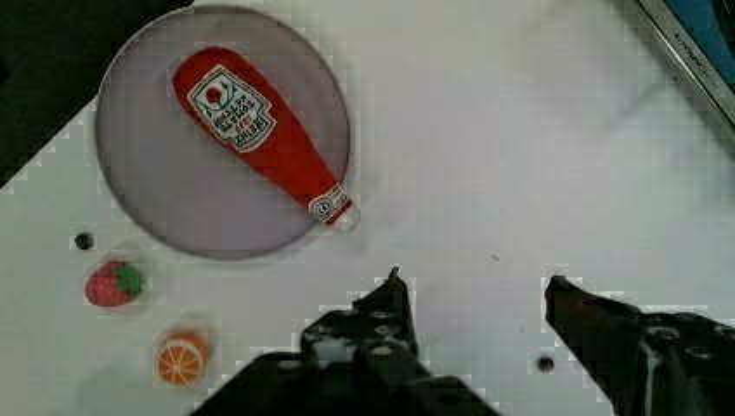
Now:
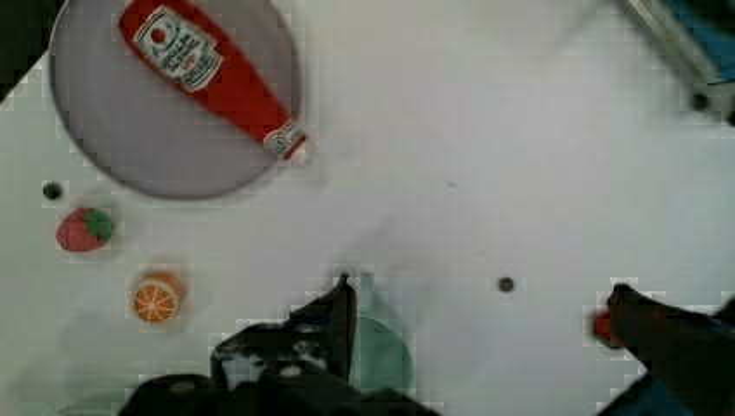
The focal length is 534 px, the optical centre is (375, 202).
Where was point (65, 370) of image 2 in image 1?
out of view
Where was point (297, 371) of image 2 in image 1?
on the gripper
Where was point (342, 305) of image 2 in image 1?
on the gripper
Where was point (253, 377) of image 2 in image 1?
on the gripper
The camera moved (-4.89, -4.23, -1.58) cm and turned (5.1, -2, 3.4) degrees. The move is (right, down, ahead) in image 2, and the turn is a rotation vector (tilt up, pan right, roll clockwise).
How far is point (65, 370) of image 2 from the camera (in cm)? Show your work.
Same point in image 1: out of view, so can't triangulate
Depth ≈ 53.3 cm
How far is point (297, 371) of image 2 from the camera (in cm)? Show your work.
Same point in image 1: it moves with the camera, so can't triangulate
Depth ≈ 9.9 cm
